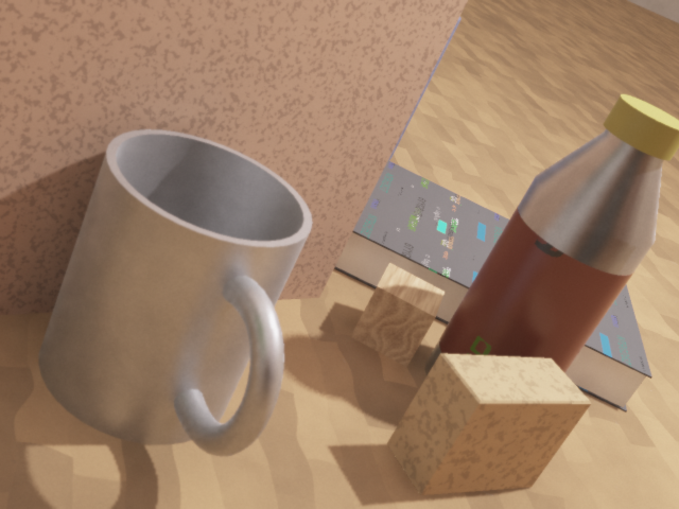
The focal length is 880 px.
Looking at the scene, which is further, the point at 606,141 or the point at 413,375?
the point at 413,375

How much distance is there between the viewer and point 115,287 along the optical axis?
26.9cm

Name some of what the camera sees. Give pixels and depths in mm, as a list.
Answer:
- block (398, 315): 400 mm
- mug (175, 294): 265 mm
- bottle (569, 244): 354 mm
- box (486, 423): 322 mm

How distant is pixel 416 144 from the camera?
705 mm

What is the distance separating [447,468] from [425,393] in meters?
0.028

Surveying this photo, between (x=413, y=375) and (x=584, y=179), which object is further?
(x=413, y=375)

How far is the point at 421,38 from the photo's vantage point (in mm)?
361

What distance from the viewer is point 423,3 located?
350 millimetres

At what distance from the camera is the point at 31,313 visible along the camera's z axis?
1.070 ft

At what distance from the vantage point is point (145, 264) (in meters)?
0.262

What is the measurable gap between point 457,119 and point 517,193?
0.145 meters

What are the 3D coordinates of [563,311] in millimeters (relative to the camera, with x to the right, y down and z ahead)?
(92, 23, 365)

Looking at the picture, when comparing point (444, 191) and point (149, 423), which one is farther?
point (444, 191)

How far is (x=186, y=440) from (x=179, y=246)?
80 mm

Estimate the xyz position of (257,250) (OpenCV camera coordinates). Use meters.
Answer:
(-0.025, -0.001, 0.265)

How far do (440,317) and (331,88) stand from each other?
161 millimetres

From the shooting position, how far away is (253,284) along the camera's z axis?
26.3 cm

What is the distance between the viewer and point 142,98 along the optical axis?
298 mm
